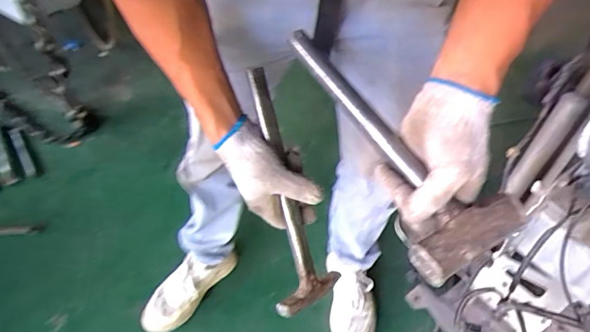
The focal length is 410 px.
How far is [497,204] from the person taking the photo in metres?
0.381

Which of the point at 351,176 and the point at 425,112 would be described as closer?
the point at 425,112

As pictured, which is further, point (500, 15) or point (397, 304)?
point (397, 304)

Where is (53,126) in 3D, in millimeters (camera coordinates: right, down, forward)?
(-765, -125, 1299)

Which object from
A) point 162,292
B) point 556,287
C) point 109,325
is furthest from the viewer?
point 109,325

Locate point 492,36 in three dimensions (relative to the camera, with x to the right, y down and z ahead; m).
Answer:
(0.175, -0.115, 0.361)

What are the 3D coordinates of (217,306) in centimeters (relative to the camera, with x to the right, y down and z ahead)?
(-18.9, 34.6, 100.4)

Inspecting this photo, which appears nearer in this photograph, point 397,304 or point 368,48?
point 368,48

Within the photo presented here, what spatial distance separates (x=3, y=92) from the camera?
142.5 cm

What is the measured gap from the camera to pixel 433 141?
0.365 meters

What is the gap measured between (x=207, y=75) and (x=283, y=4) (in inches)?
6.20

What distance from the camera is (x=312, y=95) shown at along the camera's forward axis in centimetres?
183.5

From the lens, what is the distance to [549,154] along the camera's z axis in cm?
65.1

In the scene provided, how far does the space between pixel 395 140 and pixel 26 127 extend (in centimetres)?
132.2

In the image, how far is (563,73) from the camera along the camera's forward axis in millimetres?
653

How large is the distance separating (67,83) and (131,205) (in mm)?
453

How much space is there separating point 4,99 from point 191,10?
51.29 inches

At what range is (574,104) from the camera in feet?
1.957

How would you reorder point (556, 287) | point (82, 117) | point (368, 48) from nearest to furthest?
point (368, 48), point (556, 287), point (82, 117)

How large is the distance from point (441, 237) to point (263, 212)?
21.0cm

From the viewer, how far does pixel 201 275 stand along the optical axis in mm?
957

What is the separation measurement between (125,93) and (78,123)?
0.190 meters

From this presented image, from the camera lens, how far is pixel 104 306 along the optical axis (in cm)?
107.0
